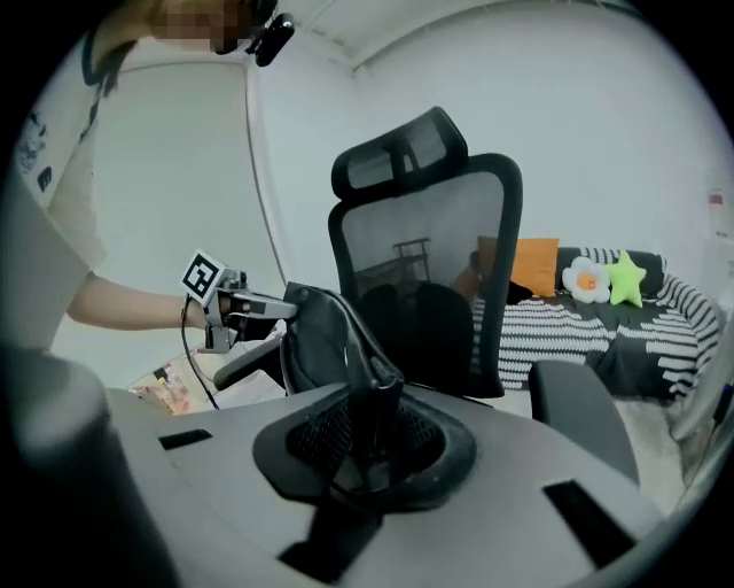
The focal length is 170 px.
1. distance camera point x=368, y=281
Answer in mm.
Somewhere near 499 millimetres.
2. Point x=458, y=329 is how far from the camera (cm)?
35.6 centimetres.
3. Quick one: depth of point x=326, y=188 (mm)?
1042 millimetres, roughly.
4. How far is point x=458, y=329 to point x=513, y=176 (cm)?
roughly 33.9 centimetres
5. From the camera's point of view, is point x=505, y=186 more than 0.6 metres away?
No.
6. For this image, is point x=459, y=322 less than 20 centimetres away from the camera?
No.
